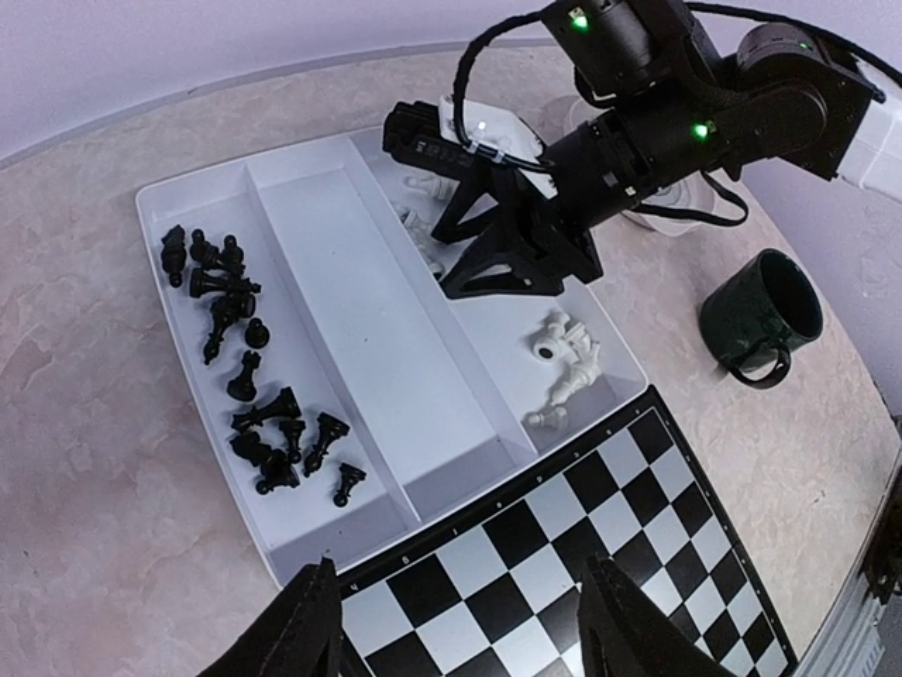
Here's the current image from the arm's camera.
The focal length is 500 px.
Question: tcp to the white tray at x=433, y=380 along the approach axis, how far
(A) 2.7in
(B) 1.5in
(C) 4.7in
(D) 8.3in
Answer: (D)

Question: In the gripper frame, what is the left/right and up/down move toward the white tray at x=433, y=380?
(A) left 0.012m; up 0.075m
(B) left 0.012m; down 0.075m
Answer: (B)

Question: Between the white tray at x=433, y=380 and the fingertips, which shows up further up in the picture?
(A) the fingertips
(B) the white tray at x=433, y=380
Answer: (B)

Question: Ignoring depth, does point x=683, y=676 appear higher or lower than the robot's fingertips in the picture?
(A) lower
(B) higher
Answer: (A)

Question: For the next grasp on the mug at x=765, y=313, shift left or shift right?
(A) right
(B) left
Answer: (A)

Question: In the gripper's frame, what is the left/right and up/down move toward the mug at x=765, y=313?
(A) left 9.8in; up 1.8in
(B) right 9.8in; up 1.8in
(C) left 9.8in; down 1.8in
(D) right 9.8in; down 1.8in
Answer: (D)

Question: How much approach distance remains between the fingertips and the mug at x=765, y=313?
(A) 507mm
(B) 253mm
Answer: (B)

